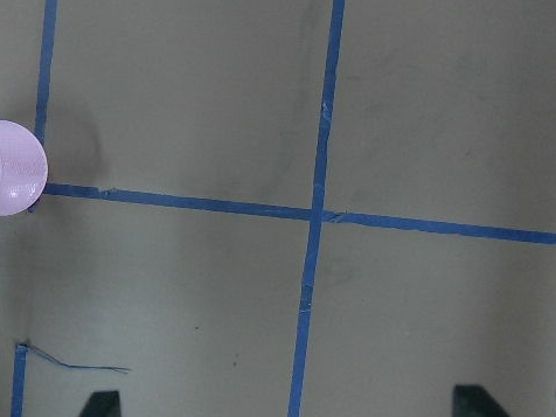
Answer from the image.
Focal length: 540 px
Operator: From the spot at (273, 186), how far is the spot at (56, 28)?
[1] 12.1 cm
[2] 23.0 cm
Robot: 2
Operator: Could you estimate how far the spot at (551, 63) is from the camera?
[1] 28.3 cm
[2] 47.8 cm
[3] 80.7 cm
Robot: 2
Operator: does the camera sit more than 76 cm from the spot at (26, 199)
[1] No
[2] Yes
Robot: 1
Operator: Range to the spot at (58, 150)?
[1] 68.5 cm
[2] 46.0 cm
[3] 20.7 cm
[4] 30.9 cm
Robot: 2
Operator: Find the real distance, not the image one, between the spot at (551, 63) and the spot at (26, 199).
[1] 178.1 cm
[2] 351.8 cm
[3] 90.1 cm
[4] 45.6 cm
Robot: 4
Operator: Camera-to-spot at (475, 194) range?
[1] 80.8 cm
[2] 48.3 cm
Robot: 2
